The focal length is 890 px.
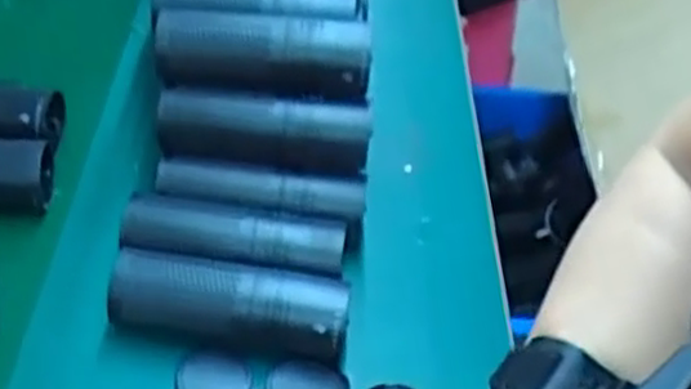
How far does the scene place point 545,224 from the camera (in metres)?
1.48

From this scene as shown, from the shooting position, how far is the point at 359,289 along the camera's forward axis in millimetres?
711

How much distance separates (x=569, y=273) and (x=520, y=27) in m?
1.73

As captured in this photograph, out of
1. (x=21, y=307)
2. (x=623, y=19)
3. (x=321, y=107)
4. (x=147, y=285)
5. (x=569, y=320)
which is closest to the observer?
(x=569, y=320)

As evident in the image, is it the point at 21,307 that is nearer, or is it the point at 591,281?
the point at 591,281

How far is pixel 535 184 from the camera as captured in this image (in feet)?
4.83

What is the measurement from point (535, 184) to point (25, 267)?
932mm

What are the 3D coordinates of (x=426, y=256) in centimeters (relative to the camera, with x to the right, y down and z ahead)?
(6.7, 5.2, 75.1)

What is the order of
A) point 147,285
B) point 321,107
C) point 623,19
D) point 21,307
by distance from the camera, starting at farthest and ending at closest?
point 623,19 > point 21,307 > point 321,107 > point 147,285

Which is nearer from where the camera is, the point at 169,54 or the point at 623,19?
the point at 169,54

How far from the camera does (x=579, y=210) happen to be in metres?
1.53

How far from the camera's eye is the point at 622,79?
1.37 metres

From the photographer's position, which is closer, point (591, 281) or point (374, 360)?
point (591, 281)

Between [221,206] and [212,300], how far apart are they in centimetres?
8.3

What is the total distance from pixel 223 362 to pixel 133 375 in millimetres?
64

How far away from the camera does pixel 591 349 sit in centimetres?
36.7

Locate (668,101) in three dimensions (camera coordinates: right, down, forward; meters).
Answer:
(0.494, -0.143, 1.387)

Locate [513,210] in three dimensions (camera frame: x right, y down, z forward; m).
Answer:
(0.270, 0.026, 1.452)

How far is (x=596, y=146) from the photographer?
39.88 inches

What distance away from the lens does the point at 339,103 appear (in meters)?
0.68

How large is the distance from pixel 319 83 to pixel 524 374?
1.190 ft

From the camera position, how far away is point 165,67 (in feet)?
2.20

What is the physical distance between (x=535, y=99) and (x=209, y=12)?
959mm
